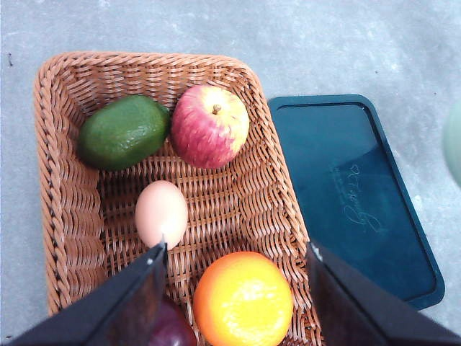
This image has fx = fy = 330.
- What would you say the width of the green fruit @ column 128, row 130 is?
- About 0.052m.
- What would a ruler say the green fruit @ column 128, row 130 is, lengthwise?
- About 0.085m.
- What's the actual width across the apple @ column 210, row 120?
- About 0.067m.
- Now determine: the apple @ column 210, row 120 or the basket, which is farther from the camera?
- The basket.
- Tell me the distance from the camera to the egg.
- About 0.266m.
- What's the camera's distance to the green fruit @ column 128, row 130?
- About 0.267m.
